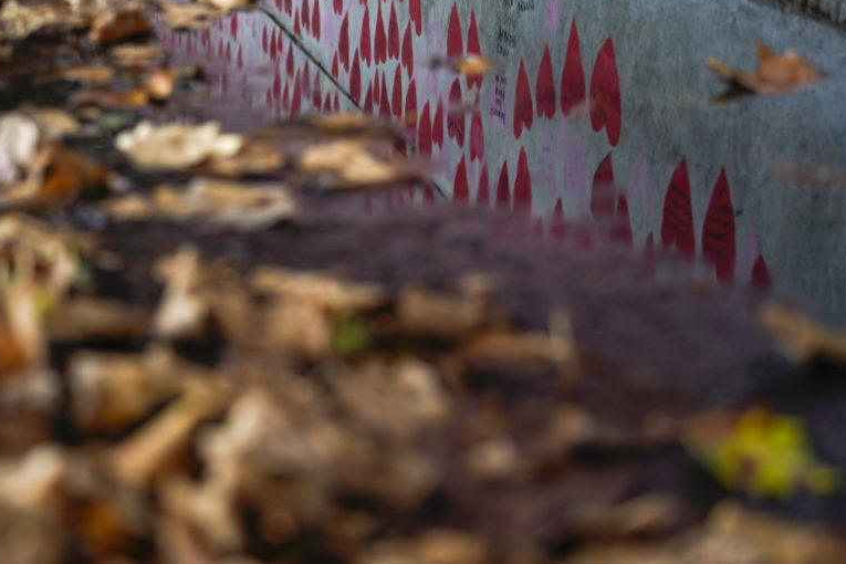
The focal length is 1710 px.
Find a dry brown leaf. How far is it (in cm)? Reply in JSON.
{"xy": [176, 145], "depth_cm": 151.2}
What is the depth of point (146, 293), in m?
1.266
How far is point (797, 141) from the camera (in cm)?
153.0
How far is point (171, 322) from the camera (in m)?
1.218
